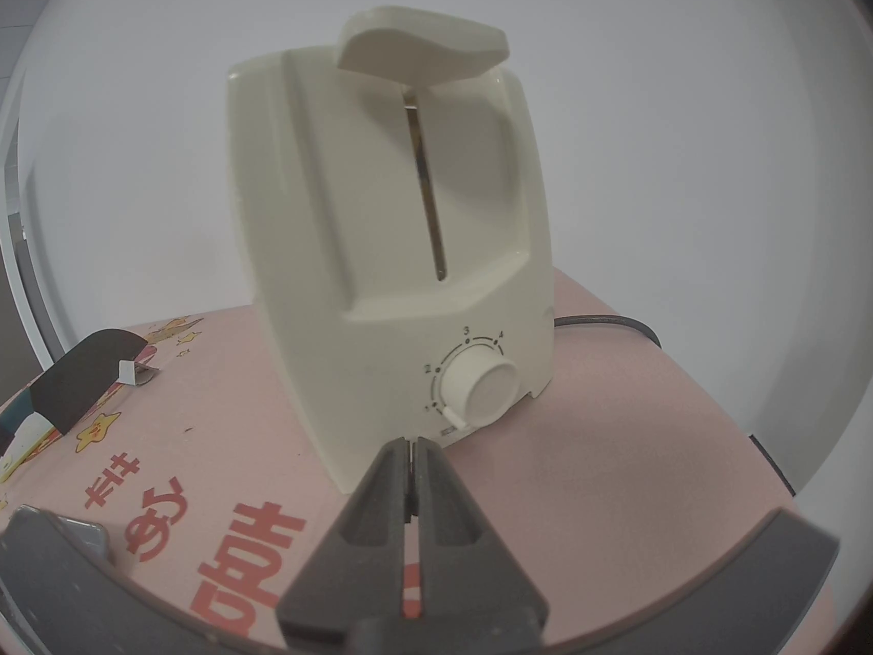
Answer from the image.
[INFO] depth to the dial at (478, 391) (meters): 0.087
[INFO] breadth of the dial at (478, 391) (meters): 0.030
